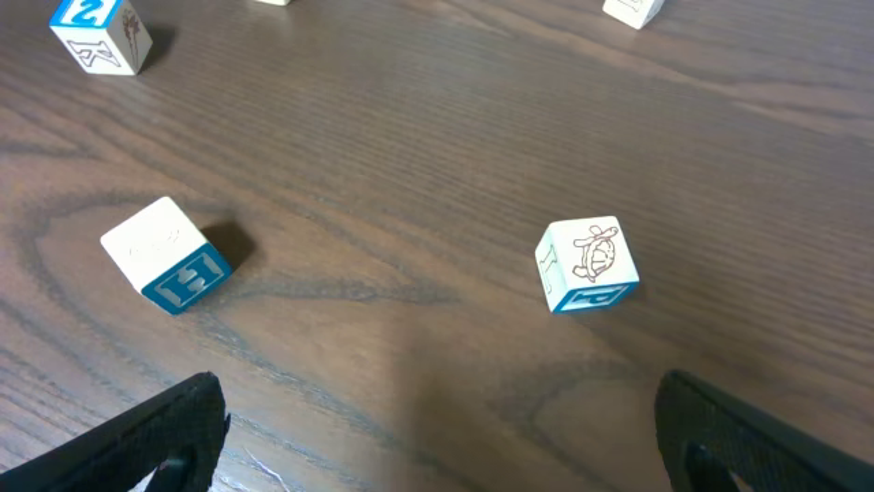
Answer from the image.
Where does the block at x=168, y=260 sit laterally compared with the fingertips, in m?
That's 0.101 m left.

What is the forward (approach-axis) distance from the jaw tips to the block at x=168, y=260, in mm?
Still 77 mm.

